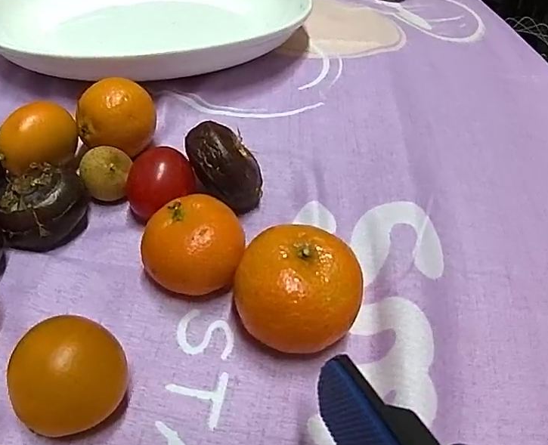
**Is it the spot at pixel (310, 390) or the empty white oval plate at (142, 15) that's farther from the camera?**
Looks like the empty white oval plate at (142, 15).

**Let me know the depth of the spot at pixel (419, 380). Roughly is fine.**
Roughly 15cm.

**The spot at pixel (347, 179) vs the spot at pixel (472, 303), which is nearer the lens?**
It looks like the spot at pixel (472, 303) is nearer.

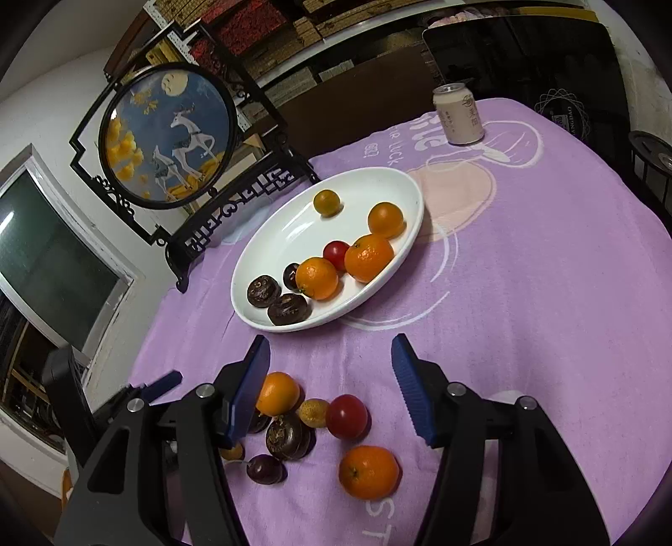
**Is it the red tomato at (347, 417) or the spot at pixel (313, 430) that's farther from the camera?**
Looks like the spot at pixel (313, 430).

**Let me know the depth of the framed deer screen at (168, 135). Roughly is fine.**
Roughly 37cm.

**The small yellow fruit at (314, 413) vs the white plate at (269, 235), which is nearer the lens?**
It looks like the small yellow fruit is nearer.

